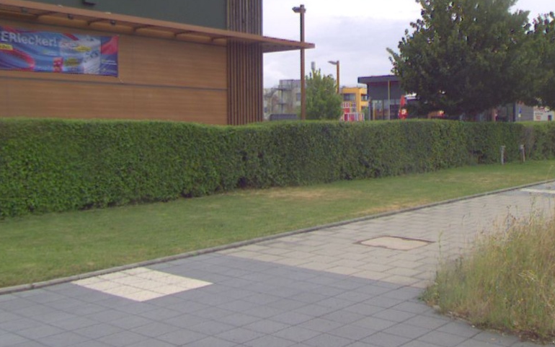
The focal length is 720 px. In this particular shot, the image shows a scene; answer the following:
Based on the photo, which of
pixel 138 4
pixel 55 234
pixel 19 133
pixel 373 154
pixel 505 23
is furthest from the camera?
pixel 505 23

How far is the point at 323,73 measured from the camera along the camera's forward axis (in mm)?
48066

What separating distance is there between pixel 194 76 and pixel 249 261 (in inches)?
561

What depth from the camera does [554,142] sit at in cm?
2798

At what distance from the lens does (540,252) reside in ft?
23.0

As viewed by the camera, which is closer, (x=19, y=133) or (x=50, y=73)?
(x=19, y=133)

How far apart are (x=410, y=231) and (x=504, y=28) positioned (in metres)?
15.1

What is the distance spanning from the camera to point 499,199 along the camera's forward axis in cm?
1333

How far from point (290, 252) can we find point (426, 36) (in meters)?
17.2

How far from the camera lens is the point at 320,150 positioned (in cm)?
1619

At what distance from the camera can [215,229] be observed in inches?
385

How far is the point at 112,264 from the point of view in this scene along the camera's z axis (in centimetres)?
760

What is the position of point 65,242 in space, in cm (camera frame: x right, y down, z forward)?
(-255, 80, 880)

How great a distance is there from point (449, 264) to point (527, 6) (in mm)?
18021

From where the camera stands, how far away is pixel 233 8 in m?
22.4

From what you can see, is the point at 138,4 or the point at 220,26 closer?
the point at 138,4

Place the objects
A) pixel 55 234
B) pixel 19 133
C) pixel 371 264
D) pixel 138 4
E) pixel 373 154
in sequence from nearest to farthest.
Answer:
pixel 371 264 < pixel 55 234 < pixel 19 133 < pixel 373 154 < pixel 138 4

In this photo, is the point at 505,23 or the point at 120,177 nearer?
the point at 120,177

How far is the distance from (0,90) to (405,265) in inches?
493

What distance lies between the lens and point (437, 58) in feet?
73.4

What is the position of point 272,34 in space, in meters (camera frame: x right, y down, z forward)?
(-0.13, -4.18, 22.33)

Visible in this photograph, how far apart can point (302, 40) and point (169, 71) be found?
16.5 feet

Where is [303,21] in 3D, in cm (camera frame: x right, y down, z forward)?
(100, -551, 2676)
